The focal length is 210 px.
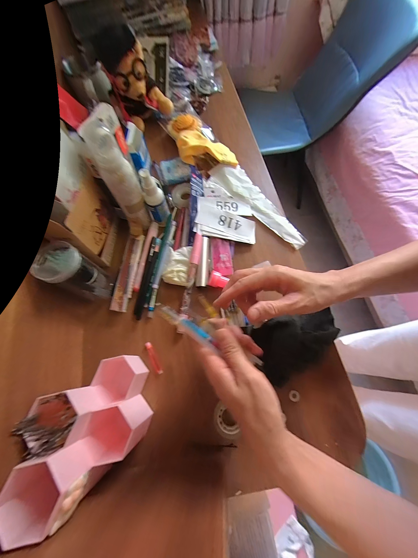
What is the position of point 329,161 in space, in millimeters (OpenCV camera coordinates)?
(611, -592, 1042)

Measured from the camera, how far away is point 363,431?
28.3 cm

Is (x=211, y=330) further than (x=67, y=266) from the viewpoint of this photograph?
No

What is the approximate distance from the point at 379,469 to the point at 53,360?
1163 millimetres

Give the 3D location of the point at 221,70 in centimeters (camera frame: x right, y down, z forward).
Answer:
(3.8, -62.8, 62.3)

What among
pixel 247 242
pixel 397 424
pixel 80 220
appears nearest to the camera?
pixel 80 220

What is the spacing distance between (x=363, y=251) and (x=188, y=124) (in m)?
0.960

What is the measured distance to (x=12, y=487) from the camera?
0.203 metres

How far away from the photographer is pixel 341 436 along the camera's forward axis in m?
0.282

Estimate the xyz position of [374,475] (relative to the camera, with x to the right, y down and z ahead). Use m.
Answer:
(0.625, 0.743, 0.780)

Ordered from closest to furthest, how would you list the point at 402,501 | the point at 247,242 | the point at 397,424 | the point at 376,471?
the point at 402,501, the point at 247,242, the point at 397,424, the point at 376,471

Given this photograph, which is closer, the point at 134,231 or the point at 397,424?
the point at 134,231

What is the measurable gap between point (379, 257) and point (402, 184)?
80.1 cm

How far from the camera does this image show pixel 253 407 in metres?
0.187

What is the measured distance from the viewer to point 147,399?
30.9cm

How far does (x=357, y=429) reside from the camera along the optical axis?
284 millimetres

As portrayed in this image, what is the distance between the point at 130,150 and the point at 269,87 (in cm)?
136.6

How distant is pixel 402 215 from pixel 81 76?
3.617 feet

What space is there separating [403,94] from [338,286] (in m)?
1.430

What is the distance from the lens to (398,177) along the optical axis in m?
0.814

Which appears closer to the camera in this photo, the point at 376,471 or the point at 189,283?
the point at 189,283

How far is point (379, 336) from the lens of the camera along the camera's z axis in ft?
1.928

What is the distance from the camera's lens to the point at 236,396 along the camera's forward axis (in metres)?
0.193
